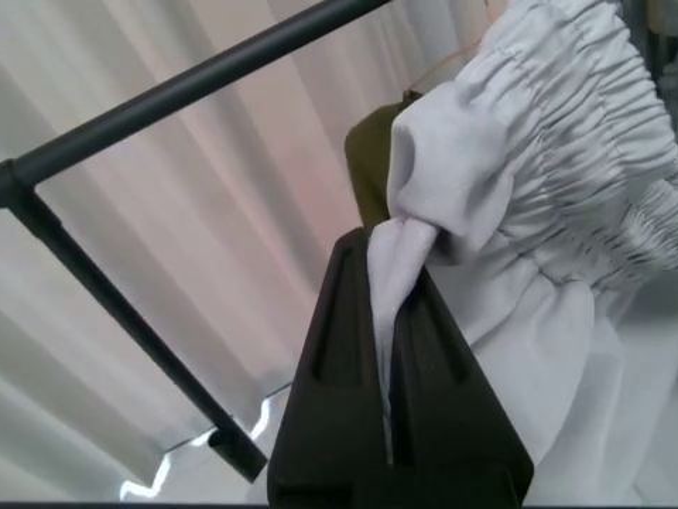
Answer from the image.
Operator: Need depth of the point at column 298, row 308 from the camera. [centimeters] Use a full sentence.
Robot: Seen from the camera, the point at column 298, row 308 lies at a depth of 144.8 centimeters.
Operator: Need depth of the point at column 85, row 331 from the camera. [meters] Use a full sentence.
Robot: From where the picture was taken, the point at column 85, row 331 is about 1.255 meters away.
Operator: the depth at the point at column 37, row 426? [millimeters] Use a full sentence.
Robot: The distance from the camera to the point at column 37, row 426 is 1292 millimeters.
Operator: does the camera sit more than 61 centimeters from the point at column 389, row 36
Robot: yes
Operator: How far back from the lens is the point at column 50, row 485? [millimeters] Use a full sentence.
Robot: The depth of the point at column 50, row 485 is 1377 millimeters.
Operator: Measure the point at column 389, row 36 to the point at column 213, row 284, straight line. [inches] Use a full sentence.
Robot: The straight-line distance between the point at column 389, row 36 and the point at column 213, row 284 is 32.1 inches.
